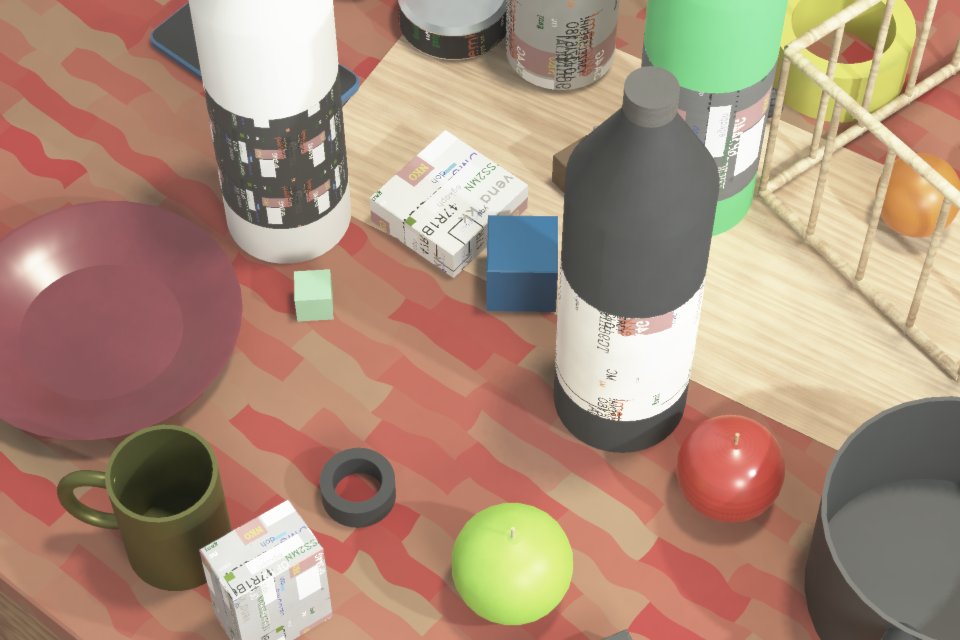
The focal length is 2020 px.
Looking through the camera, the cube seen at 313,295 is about 4.5ft away.
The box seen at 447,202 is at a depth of 4.6ft.
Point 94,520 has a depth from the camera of 4.1ft.
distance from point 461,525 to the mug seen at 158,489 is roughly 0.6ft
